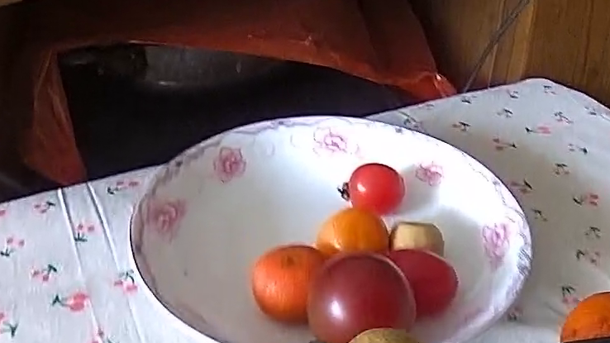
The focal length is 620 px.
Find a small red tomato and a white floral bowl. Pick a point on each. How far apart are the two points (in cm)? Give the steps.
Small red tomato: pixel (377, 188), depth ≈ 30.8 cm
White floral bowl: pixel (257, 188), depth ≈ 32.3 cm
Difference across the image ≈ 6.4 cm
Depth difference = 32.3 − 30.8 = 1.5 cm
Straight-line distance = √(difference across the image² + depth difference²) = √(6.4² + 1.5²) = 6.6 cm
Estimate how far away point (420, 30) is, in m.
0.555
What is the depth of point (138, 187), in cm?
32.3
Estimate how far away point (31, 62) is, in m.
0.355
